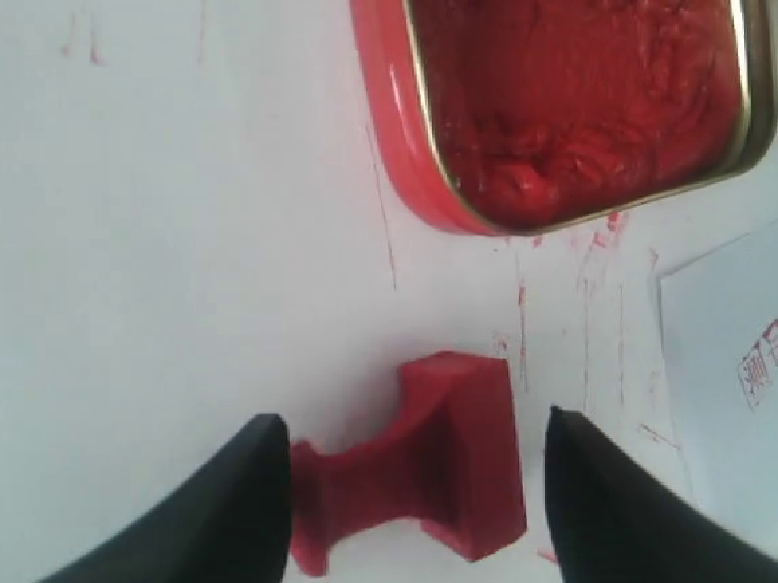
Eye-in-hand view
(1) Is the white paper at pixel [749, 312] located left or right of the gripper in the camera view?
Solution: right
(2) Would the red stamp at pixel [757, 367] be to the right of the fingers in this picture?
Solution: yes
